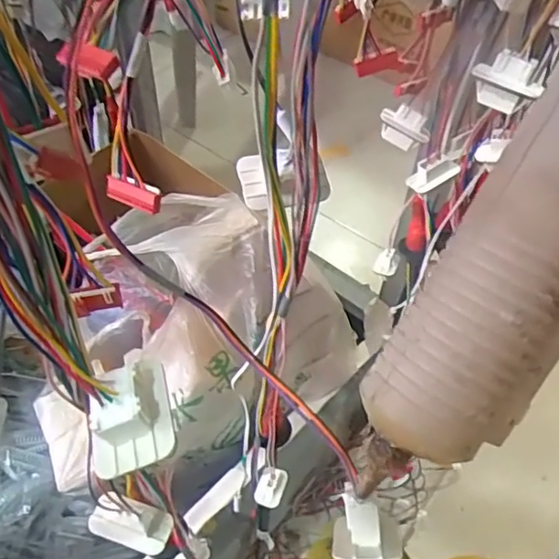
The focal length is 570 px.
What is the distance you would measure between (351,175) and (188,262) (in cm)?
75.9

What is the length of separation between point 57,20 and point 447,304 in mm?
641

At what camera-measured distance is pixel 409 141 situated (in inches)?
17.15

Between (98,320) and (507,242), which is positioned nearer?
(507,242)

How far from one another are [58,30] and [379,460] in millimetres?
655

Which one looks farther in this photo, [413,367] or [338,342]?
[338,342]

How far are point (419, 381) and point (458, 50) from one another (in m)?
0.295

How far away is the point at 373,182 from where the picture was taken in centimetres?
120.2

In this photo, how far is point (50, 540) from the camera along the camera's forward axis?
2.000ft

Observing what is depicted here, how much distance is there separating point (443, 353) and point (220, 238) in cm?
36.0

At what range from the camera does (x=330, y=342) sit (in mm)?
601

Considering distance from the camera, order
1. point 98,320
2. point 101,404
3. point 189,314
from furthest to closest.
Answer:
point 98,320 → point 189,314 → point 101,404

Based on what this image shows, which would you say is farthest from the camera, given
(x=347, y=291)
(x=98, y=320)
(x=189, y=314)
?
(x=347, y=291)

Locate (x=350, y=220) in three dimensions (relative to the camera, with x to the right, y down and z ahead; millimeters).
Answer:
(152, -126, 1221)

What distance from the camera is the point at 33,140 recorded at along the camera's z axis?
171mm

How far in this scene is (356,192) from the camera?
1.202 meters

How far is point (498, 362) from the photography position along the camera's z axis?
0.158 meters

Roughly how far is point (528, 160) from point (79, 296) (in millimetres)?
165

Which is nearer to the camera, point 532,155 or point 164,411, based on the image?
point 532,155

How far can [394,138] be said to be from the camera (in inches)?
17.30

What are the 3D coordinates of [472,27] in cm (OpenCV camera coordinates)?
(12.3, -16.0, 36.3)

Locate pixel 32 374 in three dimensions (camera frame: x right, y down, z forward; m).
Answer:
(-0.286, 0.109, 0.659)

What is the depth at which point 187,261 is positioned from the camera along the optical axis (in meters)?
0.495
